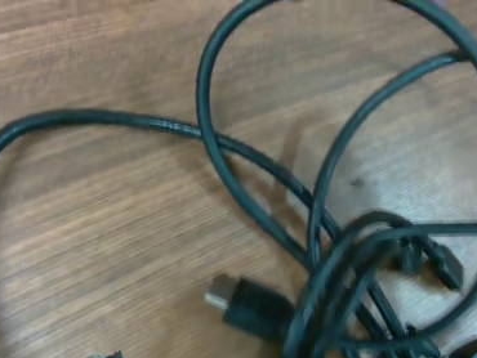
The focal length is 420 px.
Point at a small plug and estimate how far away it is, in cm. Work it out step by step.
Pixel: (257, 309)
Edges: (239, 327), (258, 283)
Apparent span = √((258 − 239)² + (327 − 283)²) = 48 px
Real span ≈ 1.9 cm
Depth = focal length × real span / apparent span = 420 × 1.9 / 48 = 16.6 cm
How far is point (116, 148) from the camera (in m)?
0.169
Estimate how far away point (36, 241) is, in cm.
15.4
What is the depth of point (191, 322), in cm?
16.7
